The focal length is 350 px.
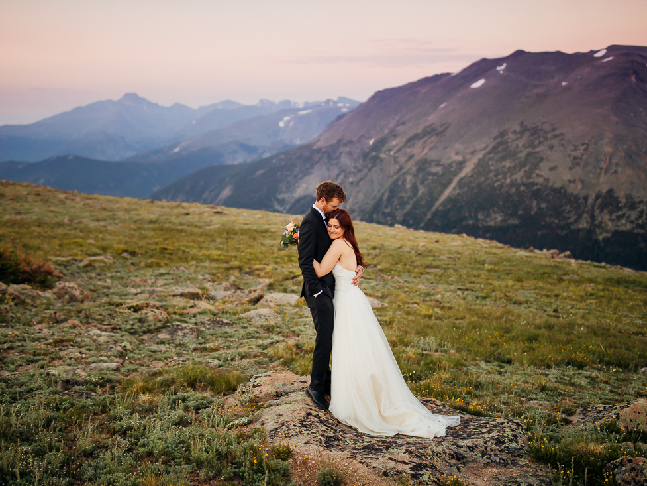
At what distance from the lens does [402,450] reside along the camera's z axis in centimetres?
532

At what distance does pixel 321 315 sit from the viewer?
6.74 m

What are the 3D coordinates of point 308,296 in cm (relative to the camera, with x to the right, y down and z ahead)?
(-29, 106, 681)

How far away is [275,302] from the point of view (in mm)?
15045

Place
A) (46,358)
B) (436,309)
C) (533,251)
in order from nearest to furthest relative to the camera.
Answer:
(46,358) < (436,309) < (533,251)

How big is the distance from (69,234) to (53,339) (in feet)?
59.3

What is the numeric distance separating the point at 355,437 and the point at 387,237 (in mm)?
30885

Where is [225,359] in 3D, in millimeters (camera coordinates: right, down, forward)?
(-2676, 3185, 9573)

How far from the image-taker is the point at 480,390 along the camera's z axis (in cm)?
850

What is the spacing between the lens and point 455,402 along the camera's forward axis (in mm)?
7544

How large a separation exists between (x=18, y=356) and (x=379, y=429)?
29.2 ft

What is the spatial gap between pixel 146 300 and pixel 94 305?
5.56ft

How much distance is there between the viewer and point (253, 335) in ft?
37.4

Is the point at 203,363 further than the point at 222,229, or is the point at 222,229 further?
the point at 222,229

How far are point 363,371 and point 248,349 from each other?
188 inches

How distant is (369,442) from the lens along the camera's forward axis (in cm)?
566

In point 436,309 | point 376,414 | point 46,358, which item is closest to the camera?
point 376,414

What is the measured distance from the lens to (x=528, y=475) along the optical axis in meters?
5.10

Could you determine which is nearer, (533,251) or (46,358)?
(46,358)

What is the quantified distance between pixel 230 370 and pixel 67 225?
1040 inches

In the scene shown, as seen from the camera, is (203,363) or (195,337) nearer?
(203,363)

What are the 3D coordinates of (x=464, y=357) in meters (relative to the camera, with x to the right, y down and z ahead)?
(4.34, 3.53, 10.56)

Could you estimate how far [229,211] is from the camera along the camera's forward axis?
44500 millimetres
